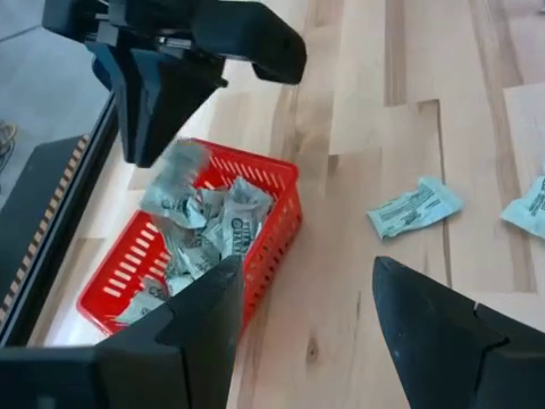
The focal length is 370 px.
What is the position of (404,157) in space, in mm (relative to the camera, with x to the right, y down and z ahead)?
(100, -35, 276)

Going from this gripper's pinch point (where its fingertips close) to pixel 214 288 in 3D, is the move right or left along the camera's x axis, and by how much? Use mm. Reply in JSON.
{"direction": "left", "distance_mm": 24}

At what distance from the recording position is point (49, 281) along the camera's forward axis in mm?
361

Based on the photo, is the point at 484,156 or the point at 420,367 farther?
the point at 484,156

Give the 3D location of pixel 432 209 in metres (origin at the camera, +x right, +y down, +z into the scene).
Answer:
(0.105, 0.003, 0.241)

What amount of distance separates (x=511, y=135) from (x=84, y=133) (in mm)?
2207

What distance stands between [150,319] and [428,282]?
0.203 feet

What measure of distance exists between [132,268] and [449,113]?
10.64 inches

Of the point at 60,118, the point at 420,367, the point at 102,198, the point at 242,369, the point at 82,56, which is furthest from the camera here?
the point at 82,56

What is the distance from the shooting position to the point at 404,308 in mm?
84

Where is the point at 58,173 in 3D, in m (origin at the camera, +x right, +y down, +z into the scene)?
(-1.142, -0.166, 1.962)

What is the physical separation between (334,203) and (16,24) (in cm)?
419.3

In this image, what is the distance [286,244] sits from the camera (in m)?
0.27

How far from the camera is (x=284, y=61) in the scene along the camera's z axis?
0.647 feet

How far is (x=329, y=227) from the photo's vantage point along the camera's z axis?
0.27 metres

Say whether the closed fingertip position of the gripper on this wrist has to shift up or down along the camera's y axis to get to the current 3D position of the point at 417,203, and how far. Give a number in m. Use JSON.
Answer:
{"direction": "up", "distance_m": 0.020}

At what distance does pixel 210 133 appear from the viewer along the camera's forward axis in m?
0.38

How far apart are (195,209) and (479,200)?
0.19 m

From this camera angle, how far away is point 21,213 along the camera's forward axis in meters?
1.93

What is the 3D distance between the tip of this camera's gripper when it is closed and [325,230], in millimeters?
166

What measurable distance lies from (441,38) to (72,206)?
395mm

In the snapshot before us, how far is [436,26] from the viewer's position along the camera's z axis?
12.86 inches

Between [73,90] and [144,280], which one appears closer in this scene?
[144,280]

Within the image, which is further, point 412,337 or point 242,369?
point 242,369

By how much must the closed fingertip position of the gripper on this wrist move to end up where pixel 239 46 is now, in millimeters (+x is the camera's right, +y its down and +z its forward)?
(-27, -95, 65)

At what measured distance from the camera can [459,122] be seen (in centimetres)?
27.2

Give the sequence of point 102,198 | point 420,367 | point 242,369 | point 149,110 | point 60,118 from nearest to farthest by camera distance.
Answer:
1. point 420,367
2. point 149,110
3. point 242,369
4. point 102,198
5. point 60,118
